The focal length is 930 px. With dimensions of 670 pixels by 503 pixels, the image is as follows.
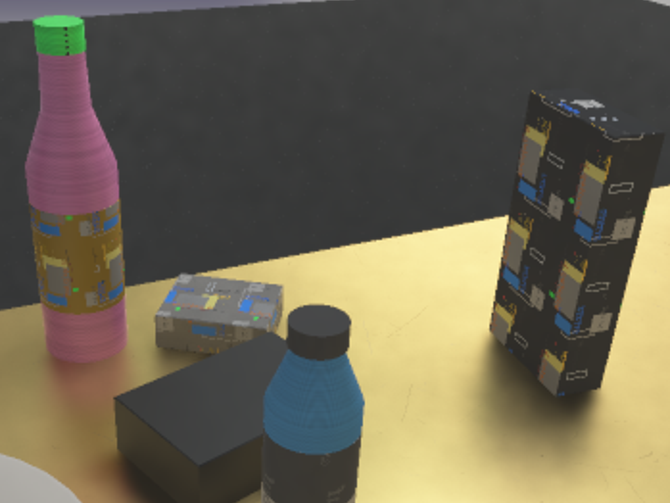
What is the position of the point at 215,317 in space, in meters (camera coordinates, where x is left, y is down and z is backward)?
(0.086, 0.048, -0.670)

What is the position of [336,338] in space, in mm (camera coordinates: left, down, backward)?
(-1, 40, -426)

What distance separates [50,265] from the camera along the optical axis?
2.049 ft

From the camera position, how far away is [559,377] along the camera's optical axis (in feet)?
2.122

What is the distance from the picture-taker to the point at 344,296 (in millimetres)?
767

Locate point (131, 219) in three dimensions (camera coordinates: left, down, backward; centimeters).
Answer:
(59.8, -9.3, -273.3)

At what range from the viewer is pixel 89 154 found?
1.968 ft

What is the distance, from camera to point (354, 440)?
0.450m

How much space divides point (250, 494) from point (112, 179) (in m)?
0.228

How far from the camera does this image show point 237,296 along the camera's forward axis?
0.700 m

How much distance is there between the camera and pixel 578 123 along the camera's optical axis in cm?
60.2

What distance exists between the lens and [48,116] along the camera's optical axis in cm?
59.2

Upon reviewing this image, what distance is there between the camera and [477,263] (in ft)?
2.743
